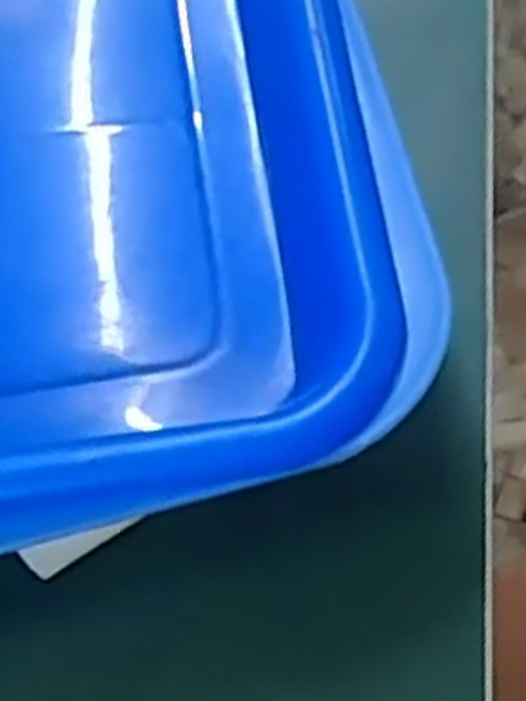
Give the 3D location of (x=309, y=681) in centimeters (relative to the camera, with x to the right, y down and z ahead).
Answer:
(1.0, 7.3, 24.6)

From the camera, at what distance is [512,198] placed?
1042 mm

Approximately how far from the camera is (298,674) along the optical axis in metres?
0.247

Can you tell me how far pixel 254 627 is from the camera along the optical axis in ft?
0.823

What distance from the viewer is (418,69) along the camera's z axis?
0.307m

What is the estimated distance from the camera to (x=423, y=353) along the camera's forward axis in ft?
0.712

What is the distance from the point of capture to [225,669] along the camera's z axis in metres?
0.250

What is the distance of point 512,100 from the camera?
100.7 centimetres

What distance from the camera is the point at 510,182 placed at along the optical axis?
1.032 m

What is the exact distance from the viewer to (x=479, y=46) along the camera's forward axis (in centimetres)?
30.8

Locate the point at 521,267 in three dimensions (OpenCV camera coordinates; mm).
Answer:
(166, -52, 731)
